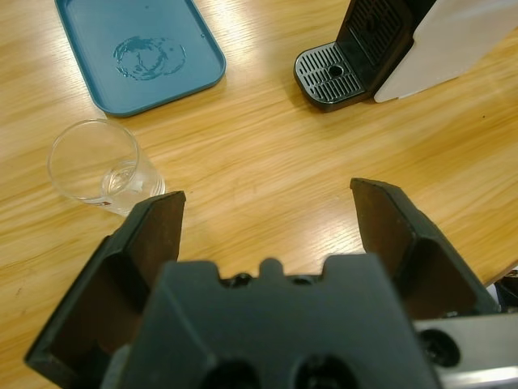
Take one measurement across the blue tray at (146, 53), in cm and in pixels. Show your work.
Physical size: about 17.1 cm
Edge pixels: (78, 63), (202, 19)
Apparent size = sqrt((202 - 78)^2 + (63 - 19)^2) = 132 px
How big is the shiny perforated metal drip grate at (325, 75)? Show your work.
Physical size: about 8.1 cm
Edge pixels: (311, 50), (341, 101)
Apparent size = sqrt((341 - 311)^2 + (101 - 50)^2) = 59 px
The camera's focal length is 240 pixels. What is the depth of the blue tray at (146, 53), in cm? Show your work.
Distance = focal length * physical size / apparent size = 240 * 17.1 / 132 = 31.1 cm
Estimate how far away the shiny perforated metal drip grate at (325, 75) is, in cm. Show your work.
Distance = focal length * physical size / apparent size = 240 * 8.1 / 59 = 32.9 cm
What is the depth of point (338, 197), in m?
0.301
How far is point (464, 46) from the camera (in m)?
0.276
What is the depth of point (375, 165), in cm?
31.7
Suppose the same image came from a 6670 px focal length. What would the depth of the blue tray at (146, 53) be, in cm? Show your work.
Distance = focal length * physical size / apparent size = 6670 * 17.1 / 132 = 864.1 cm
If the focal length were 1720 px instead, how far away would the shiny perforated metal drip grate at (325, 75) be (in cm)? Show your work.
Distance = focal length * physical size / apparent size = 1720 * 8.1 / 59 = 236.1 cm
